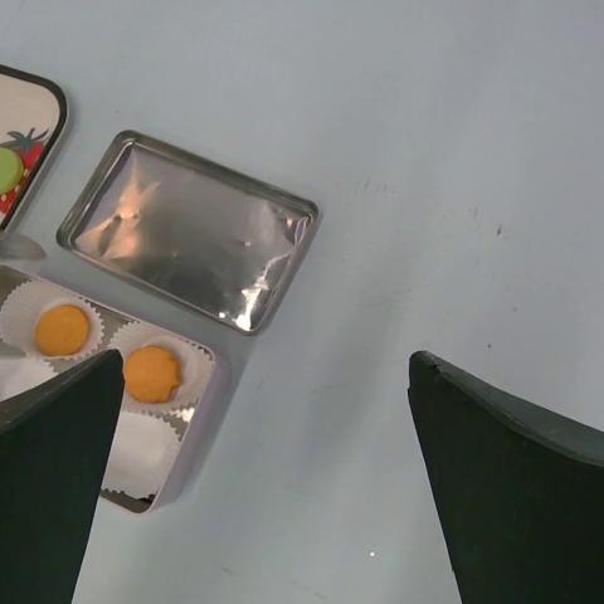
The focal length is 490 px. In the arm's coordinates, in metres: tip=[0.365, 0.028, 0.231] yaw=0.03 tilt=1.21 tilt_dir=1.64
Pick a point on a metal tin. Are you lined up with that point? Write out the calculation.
Metal tin: at (215, 239)
Where the gripper would land, going straight down: (299, 421)
Gap right in the picture ≈ -0.064 m
Gap up in the picture ≈ 0.143 m
Picture right, in the arm's axes = (cos(yaw), sin(yaw)) = (cos(0.03), sin(0.03)) = (1.000, 0.030)
Picture up, in the arm's axes = (-sin(yaw), cos(yaw)) = (-0.030, 1.000)
Move = gap right * picture right + gap up * picture up = -0.064 * (1.000, 0.030) + 0.143 * (-0.030, 1.000) = (-0.068, 0.141) m
New position = tip + move = (0.365, 0.028) + (-0.068, 0.141) = (0.297, 0.169) m
Length of the move = sqrt((-0.068)^2 + 0.141^2) = 0.157 m
Lined up (within 0.02 m)? 0.157 >= 0.02, so no
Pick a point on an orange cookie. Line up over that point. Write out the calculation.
Orange cookie: at (151, 368)
Where the gripper would land, going straight down: (299, 421)
Gap right in the picture ≈ -0.105 m
Gap up in the picture ≈ 0.037 m
Picture right, in the arm's axes = (cos(yaw), sin(yaw)) = (cos(0.03), sin(0.03)) = (1.000, 0.030)
Picture up, in the arm's axes = (-sin(yaw), cos(yaw)) = (-0.030, 1.000)
Move = gap right * picture right + gap up * picture up = -0.105 * (1.000, 0.030) + 0.037 * (-0.030, 1.000) = (-0.106, 0.034) m
New position = tip + move = (0.365, 0.028) + (-0.106, 0.034) = (0.259, 0.062) m
Length of the move = sqrt((-0.106)^2 + 0.034^2) = 0.111 m
Lined up to begin with (within 0.02 m)? 0.111 >= 0.02, so no
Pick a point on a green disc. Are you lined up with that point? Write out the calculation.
Green disc: at (0, 169)
Where the gripper would land, going straight down: (299, 421)
Gap right in the picture ≈ -0.257 m
Gap up in the picture ≈ 0.217 m
Picture right, in the arm's axes = (cos(yaw), sin(yaw)) = (cos(0.03), sin(0.03)) = (1.000, 0.030)
Picture up, in the arm's axes = (-sin(yaw), cos(yaw)) = (-0.030, 1.000)
Move = gap right * picture right + gap up * picture up = -0.257 * (1.000, 0.030) + 0.217 * (-0.030, 1.000) = (-0.264, 0.209) m
New position = tip + move = (0.365, 0.028) + (-0.264, 0.209) = (0.101, 0.237) m
Length of the move = sqrt((-0.264)^2 + 0.209^2) = 0.337 m
Lined up (within 0.02 m)? 0.337 >= 0.02, so no
